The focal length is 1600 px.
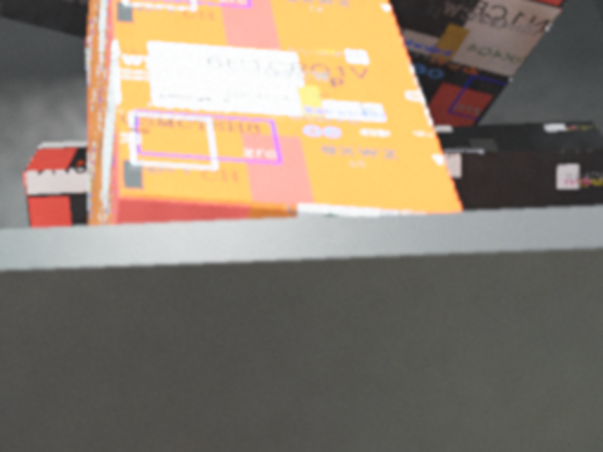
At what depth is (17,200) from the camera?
62.0 cm

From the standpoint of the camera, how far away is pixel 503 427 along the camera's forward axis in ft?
0.874

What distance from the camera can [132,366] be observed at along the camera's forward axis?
260 mm

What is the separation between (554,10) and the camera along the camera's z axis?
0.570m

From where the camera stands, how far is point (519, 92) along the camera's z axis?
2.246ft

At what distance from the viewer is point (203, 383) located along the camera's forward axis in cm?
26.2
